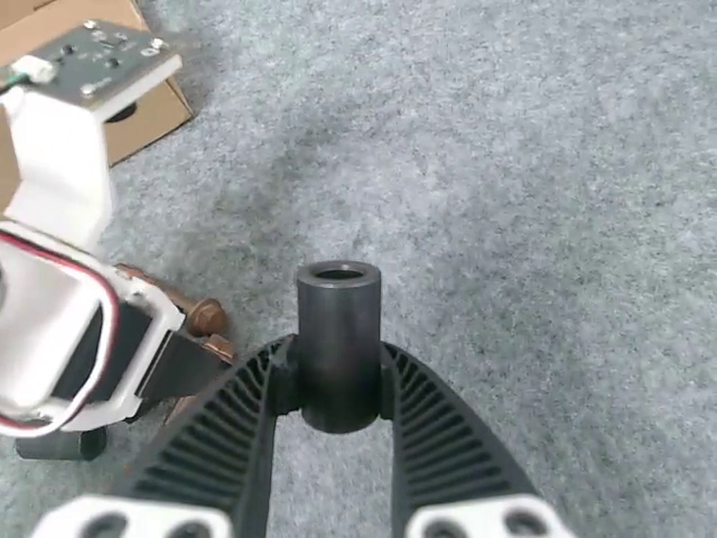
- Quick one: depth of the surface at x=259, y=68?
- 0.328 meters.
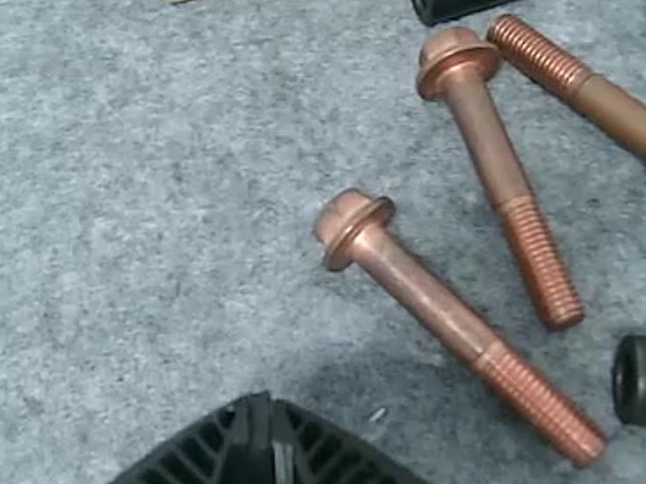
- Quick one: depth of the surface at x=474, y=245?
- 0.183 meters.
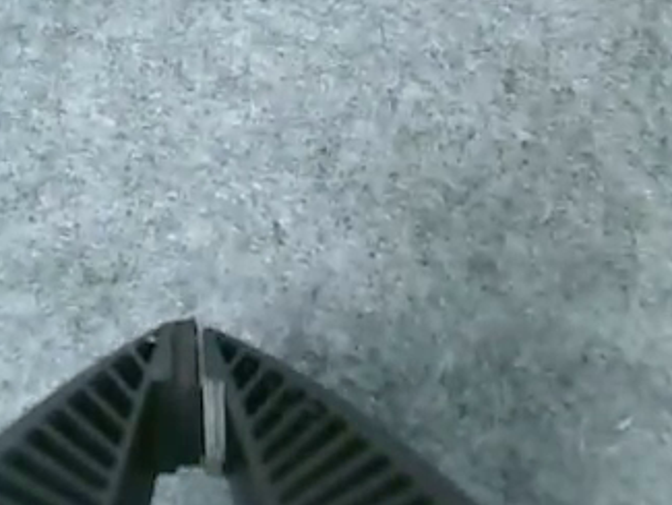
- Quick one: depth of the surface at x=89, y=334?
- 0.171 meters.
